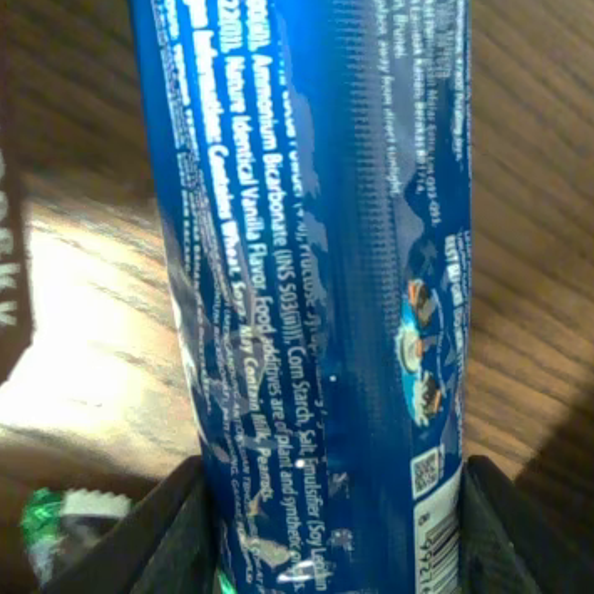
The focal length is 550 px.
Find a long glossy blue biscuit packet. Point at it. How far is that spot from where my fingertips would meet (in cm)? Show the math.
Where the fingertips would meet: pixel (326, 485), depth ~ 9.5 cm
Long glossy blue biscuit packet: pixel (307, 82), depth ~ 6.1 cm
Forward = object depth - fingertip depth = 6.1 - 9.5 = -3.4 cm
Right of the fingertips ~ -0.2 cm
Down from the fingertips ~ -5.7 cm
Straight-line distance = sqrt(forward**2 + right**2 + down**2) = sqrt((-3.4)**2 + (-0.2)**2 + (-5.7)**2) = 6.6 cm
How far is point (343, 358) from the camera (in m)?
0.069
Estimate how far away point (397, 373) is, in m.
0.071
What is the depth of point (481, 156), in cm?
11.0
